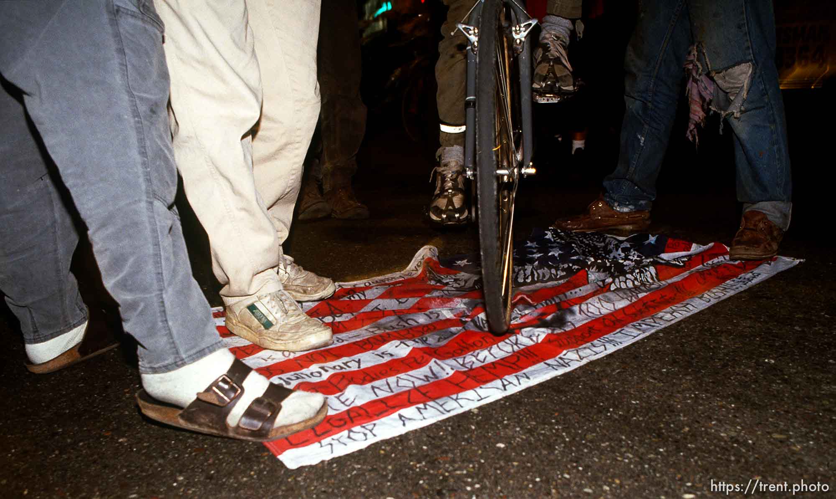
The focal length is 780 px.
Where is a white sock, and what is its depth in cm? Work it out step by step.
Position in the image: (210, 372)
Endpoints: (141, 375), (320, 405)
Size in pixels = sqrt((320 - 141)^2 + (405 - 375)^2) = 181 px
Physical size: about 26.5 cm
Distance from the camera = focal length * physical size / size in pixels = 780 * 26.5 / 181 = 114.2 cm
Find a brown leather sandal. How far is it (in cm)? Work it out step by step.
Position in the image: (223, 404)
Endpoints: (136, 401), (325, 414)
Size in pixels = sqrt((325 - 136)^2 + (414 - 401)^2) = 189 px
Physical size: about 27.8 cm
Distance from the camera = focal length * physical size / size in pixels = 780 * 27.8 / 189 = 114.7 cm
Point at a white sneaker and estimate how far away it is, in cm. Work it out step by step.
Position in the image: (276, 323)
Endpoints: (225, 310), (331, 337)
Size in pixels = sqrt((331 - 225)^2 + (337 - 310)^2) = 109 px
Physical size: about 20.0 cm
Distance from the camera = focal length * physical size / size in pixels = 780 * 20.0 / 109 = 143.1 cm
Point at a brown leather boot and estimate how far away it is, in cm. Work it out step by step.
Position in the image: (605, 219)
Endpoints: (551, 224), (649, 218)
Size in pixels = sqrt((649 - 551)^2 + (224 - 218)^2) = 98 px
Physical size: about 27.2 cm
Distance from the camera = focal length * physical size / size in pixels = 780 * 27.2 / 98 = 216.5 cm
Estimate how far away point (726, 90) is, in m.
1.84
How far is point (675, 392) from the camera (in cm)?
125.9
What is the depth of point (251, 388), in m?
1.16
